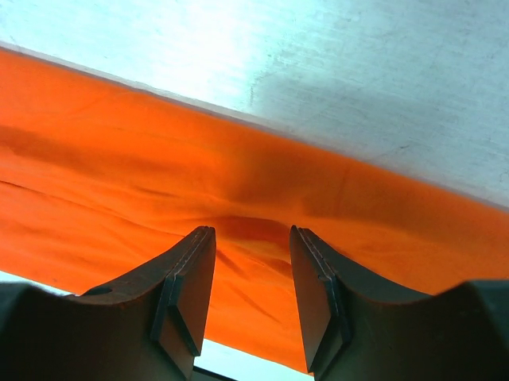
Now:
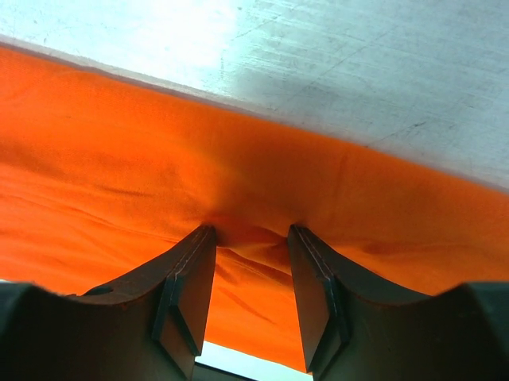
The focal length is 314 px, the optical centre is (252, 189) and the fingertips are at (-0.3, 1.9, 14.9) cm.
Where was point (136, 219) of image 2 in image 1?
[162, 218]
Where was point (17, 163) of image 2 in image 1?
[66, 166]
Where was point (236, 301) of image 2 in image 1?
[245, 298]
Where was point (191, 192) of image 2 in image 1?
[213, 194]
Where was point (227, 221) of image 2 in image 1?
[241, 221]
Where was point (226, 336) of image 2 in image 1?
[232, 336]
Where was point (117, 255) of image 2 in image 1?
[141, 252]
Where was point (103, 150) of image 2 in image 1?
[143, 156]
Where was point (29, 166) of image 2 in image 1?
[75, 169]
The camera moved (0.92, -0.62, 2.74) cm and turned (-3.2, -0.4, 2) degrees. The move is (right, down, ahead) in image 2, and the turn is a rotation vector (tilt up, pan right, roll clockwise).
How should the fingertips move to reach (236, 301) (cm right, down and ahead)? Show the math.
In image 1: (245, 298)
Lens distortion: small
Corrected for the turn = (245, 298) rotated by (3.2, 0.4, -2) degrees = (251, 279)
Parallax in y = 279 - 301 = -22 px
Pixels from centre = 279 - 189 = 90 px
Depth = (focal length * move down - pixels from centre * move ahead) / parallax = (314 * (-0.62) - 90 * 2.74) / (-22) = (-194.68 - 246.6) / (-22) = -441.28 / (-22) = 20.1 cm
Right of the camera = (x - centre x) * depth / focal length = (236 - 252) * 20.1 / 314 = -1.0 cm
Down from the camera = (y - centre y) * depth / focal length = (301 - 189) * 20.1 / 314 = 7.2 cm
Offset = (right, down, depth) - fingertips = (-1.0, 7.2, 20.1) - (-0.3, 1.9, 14.9) = (-0.7, 5.3, 5.2) cm
If I closed now, would that point be between the fingertips? no
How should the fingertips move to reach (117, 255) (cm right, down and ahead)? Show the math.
In image 1: (141, 252)
Lens distortion: small
Corrected for the turn = (141, 252) rotated by (3.2, 0.4, -2) degrees = (146, 238)
Parallax in x = 146 - 117 = 29 px
Pixels from centre = 146 - 252 = -106 px
Depth = (focal length * move right - pixels from centre * move ahead) / parallax = (314 * 0.92 - (-106) * 2.74) / 29 = (288.88 - (-290.44)) / 29 = 579.32 / 29 = 20.0 cm
Right of the camera = (x - centre x) * depth / focal length = (117 - 252) * 20.0 / 314 = -8.6 cm
Down from the camera = (y - centre y) * depth / focal length = (255 - 189) * 20.0 / 314 = 4.2 cm
Offset = (right, down, depth) - fingertips = (-8.6, 4.2, 20.0) - (-0.3, 1.9, 14.9) = (-8.3, 2.3, 5.1) cm
If I closed now, would that point be between the fingertips? no
